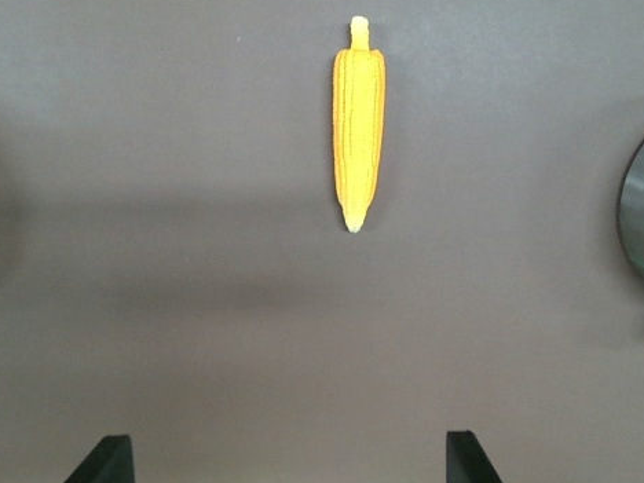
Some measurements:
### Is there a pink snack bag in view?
no

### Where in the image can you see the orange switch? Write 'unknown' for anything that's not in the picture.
unknown

